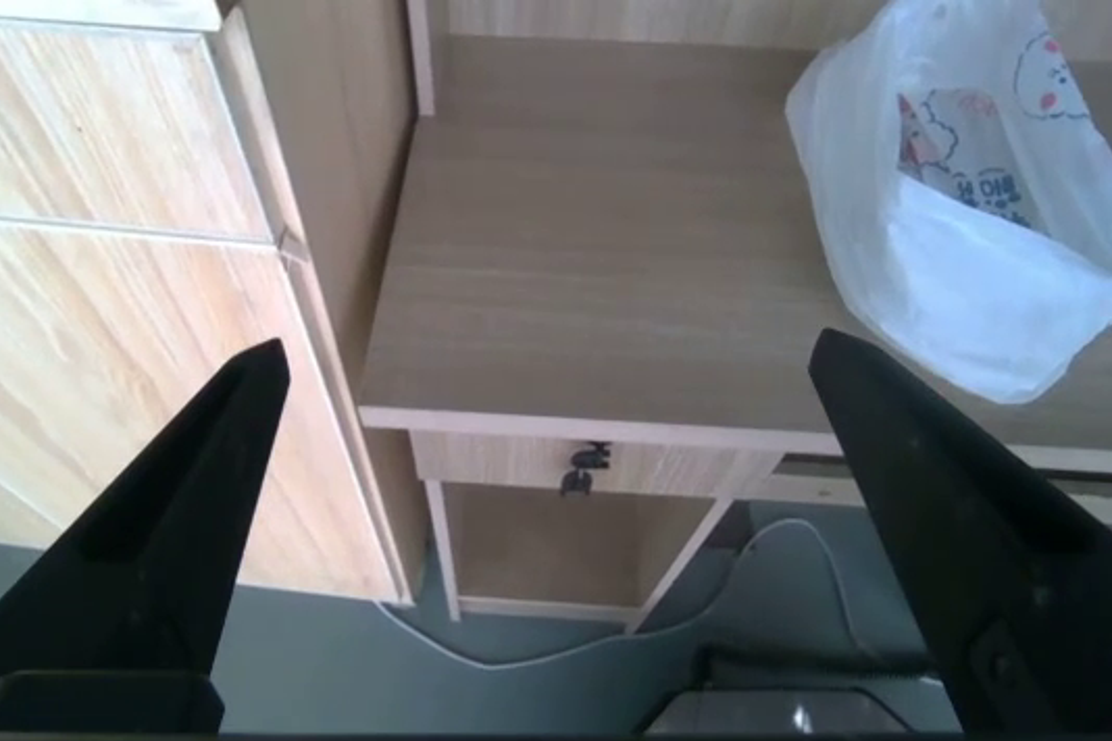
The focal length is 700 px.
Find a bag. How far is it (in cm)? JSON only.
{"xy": [983, 230], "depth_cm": 38.1}
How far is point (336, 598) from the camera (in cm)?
109.2
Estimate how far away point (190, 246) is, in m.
0.41
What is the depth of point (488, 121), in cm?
63.7
